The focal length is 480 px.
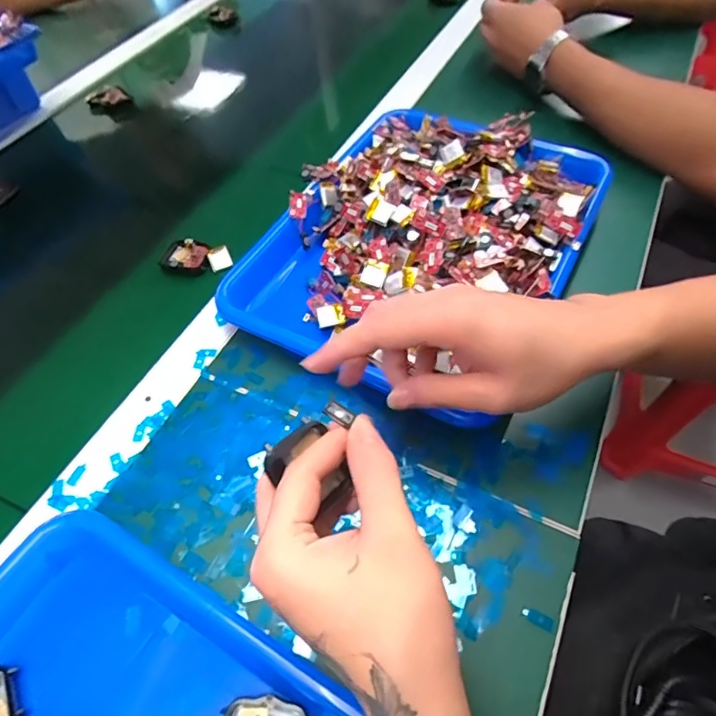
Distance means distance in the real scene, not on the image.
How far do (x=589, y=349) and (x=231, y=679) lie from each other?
268 mm

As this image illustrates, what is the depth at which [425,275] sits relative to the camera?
1.254 feet

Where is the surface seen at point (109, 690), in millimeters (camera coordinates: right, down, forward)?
(-140, 188, 264)

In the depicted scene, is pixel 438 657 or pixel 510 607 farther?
pixel 510 607

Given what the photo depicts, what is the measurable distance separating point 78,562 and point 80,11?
0.98 metres

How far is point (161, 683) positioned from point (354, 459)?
0.605 ft

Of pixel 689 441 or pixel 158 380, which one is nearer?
pixel 158 380

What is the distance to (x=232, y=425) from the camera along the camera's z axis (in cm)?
35.8

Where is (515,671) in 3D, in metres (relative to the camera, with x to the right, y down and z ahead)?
(0.089, 0.178, 0.261)

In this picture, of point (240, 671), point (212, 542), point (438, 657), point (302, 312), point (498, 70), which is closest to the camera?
point (438, 657)

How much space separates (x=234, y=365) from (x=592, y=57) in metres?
0.49

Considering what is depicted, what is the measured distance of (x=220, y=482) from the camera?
0.33 metres

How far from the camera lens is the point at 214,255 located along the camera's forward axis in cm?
45.4

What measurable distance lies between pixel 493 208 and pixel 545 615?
31.0 centimetres

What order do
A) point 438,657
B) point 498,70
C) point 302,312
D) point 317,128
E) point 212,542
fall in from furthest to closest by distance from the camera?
point 317,128, point 498,70, point 302,312, point 212,542, point 438,657

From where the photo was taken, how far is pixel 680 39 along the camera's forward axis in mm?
707

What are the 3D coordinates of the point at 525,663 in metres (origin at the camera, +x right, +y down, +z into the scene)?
(0.095, 0.175, 0.263)

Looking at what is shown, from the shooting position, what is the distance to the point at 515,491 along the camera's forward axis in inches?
12.51

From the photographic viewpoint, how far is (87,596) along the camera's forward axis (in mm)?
284

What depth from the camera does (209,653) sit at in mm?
271

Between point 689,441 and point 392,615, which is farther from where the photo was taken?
point 689,441

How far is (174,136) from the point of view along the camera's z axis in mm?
1119

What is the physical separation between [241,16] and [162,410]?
0.93 m
